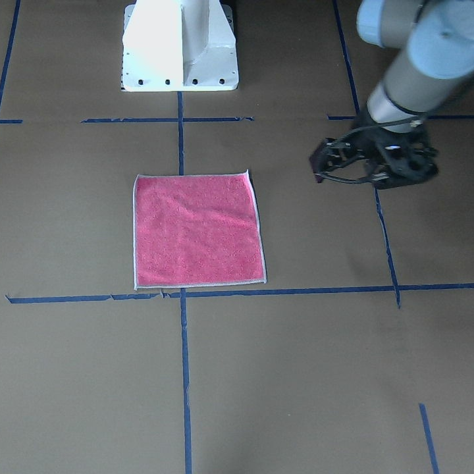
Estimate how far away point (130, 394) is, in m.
0.761
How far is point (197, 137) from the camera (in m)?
0.979
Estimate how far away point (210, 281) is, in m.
0.843
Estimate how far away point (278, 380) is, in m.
0.779
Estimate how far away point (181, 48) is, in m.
0.973
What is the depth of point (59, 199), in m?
0.901
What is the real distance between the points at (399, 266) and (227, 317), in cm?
35.3
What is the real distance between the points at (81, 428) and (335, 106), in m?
0.831
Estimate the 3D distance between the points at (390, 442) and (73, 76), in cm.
97.2
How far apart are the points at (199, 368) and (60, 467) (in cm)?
26.3
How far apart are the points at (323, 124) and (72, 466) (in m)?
0.824
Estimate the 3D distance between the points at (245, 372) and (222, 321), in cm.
9.6
